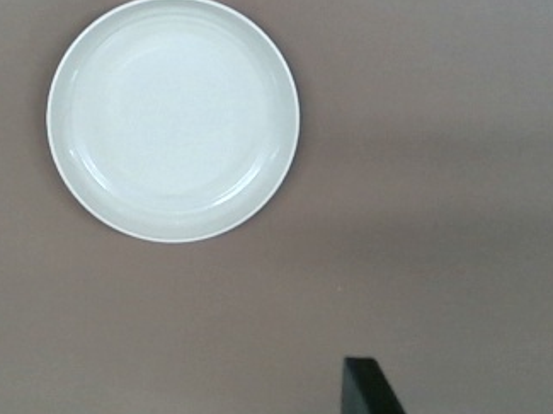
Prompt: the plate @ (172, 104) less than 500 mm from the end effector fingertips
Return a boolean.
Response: true

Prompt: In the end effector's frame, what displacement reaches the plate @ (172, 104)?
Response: left: 6 mm, up: 38 mm, forward: 379 mm

